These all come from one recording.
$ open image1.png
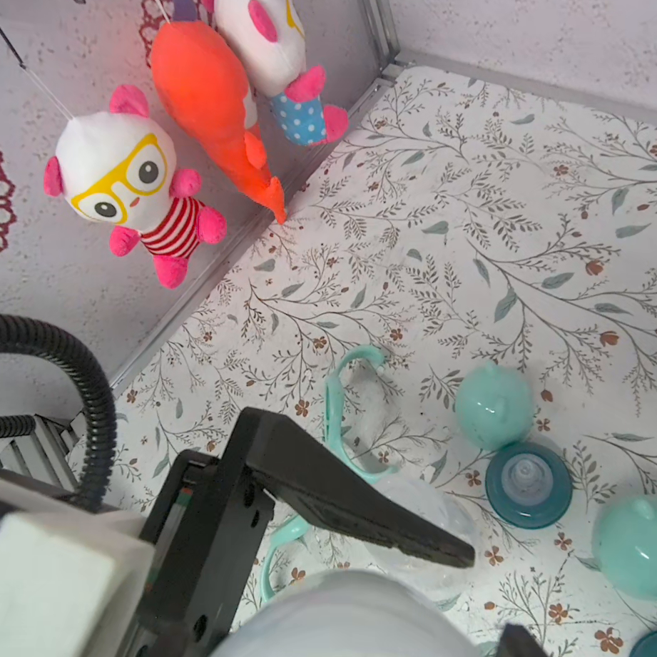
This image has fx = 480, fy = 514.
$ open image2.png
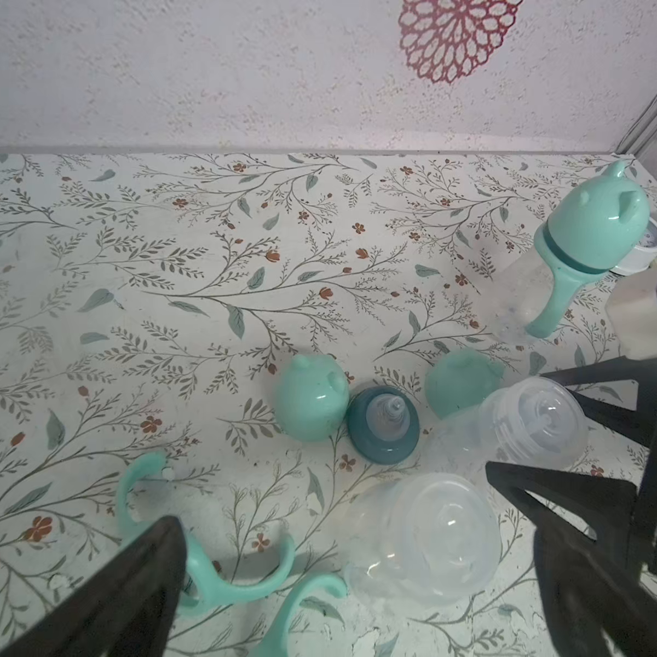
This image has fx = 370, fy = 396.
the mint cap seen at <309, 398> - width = 62 mm
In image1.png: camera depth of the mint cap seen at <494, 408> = 399 mm
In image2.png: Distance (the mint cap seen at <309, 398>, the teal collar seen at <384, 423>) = 67 mm
